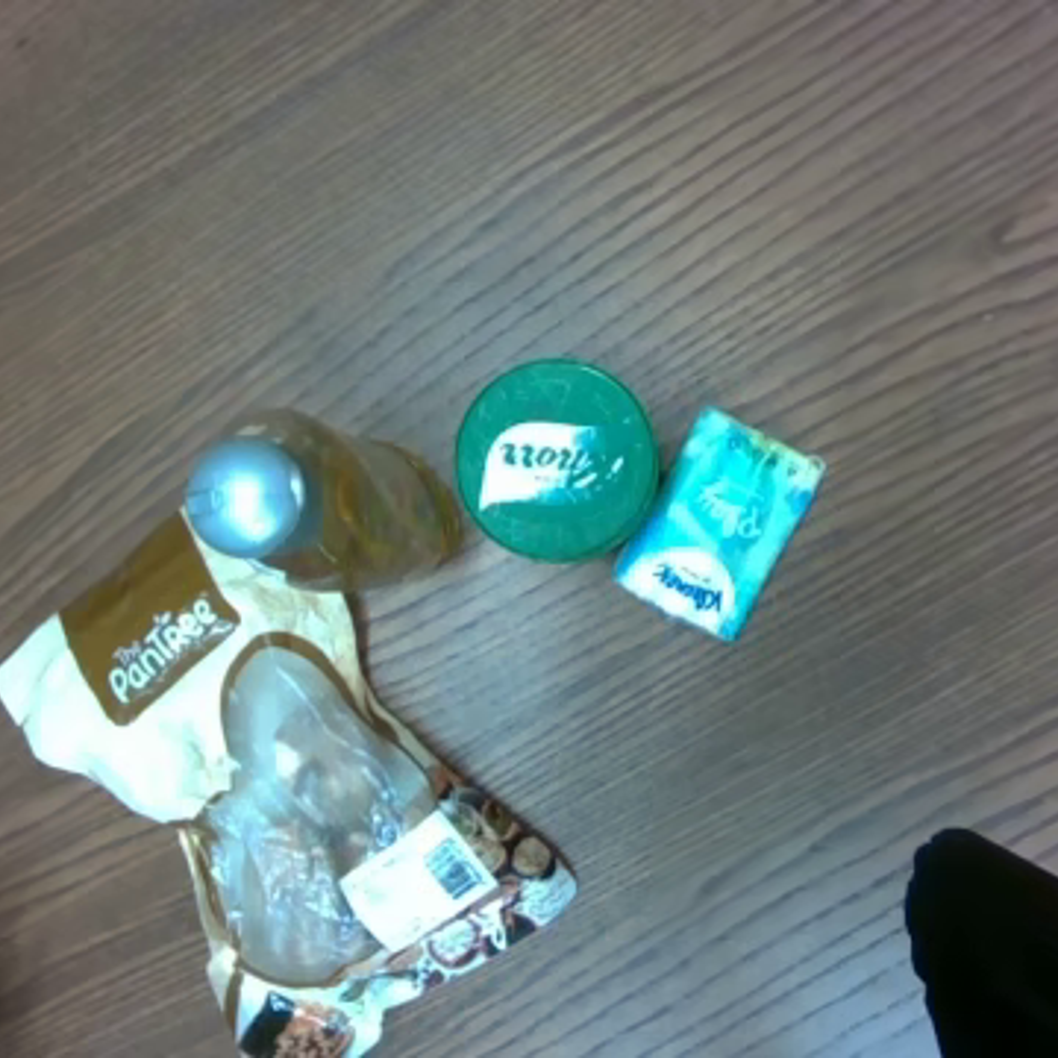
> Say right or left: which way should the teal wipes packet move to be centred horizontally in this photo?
left
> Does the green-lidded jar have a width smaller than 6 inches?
Yes
